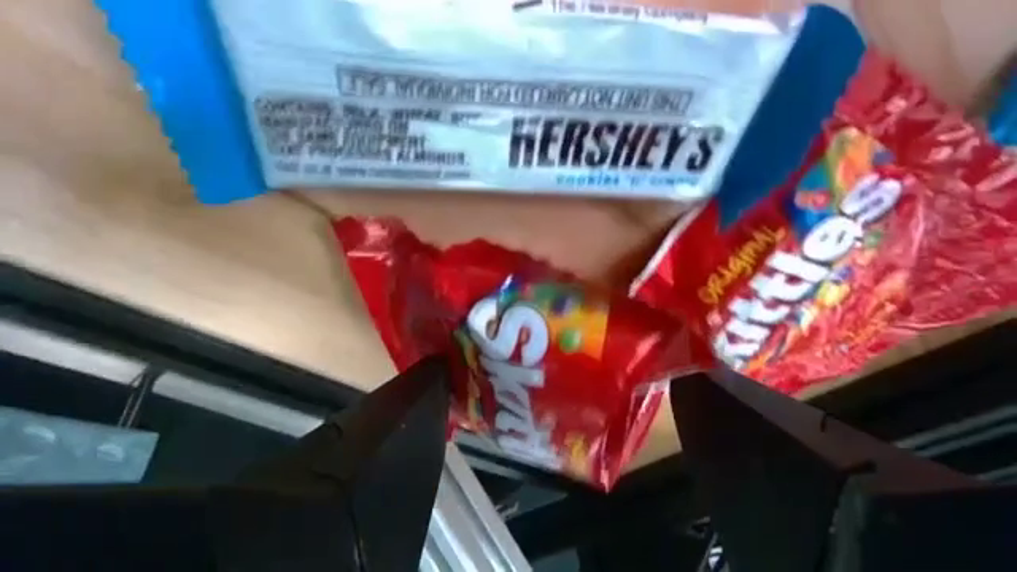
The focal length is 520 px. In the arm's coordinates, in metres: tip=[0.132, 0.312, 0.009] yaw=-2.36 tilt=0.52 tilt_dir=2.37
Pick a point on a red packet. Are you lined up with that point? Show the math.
Red packet: at (541, 374)
Where the gripper would land: (568, 372)
Error right in the image ≈ -0.006 m
Error up in the image ≈ 0.013 m
Image right, in the arm's axes = (cos(yaw), sin(yaw)) = (cos(-2.36), sin(-2.36)) = (-0.710, -0.704)
Image up, in the arm's axes = (-sin(yaw), cos(yaw)) = (0.704, -0.710)
Move = error right × image right + error up × image up = -0.006 × (-0.710, -0.704) + 0.013 × (0.704, -0.710) = (0.013, -0.005) m
Target = tip + move = (0.132, 0.312) + (0.013, -0.005) = (0.145, 0.307) m
Length of the move = √(0.013² + (-0.005)²) = 0.014 m
Lined up (within 0.02 m)? 0.014 < 0.02, so yes
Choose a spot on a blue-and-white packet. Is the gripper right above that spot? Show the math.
Blue-and-white packet: at (509, 110)
Where the gripper would land: (568, 372)
Error right in the image ≈ -0.012 m
Error up in the image ≈ 0.057 m
Image right, in the arm's axes = (cos(yaw), sin(yaw)) = (cos(-2.36), sin(-2.36)) = (-0.710, -0.704)
Image up, in the arm's axes = (-sin(yaw), cos(yaw)) = (0.704, -0.710)
Move = error right × image right + error up × image up = -0.012 × (-0.710, -0.704) + 0.057 × (0.704, -0.710) = (0.049, -0.032) m
Target = tip + move = (0.132, 0.312) + (0.049, -0.032) = (0.181, 0.280) m
Length of the move = √(0.049² + (-0.032)²) = 0.059 m
Lined up (within 0.02 m)? 0.059 ≥ 0.02, so no
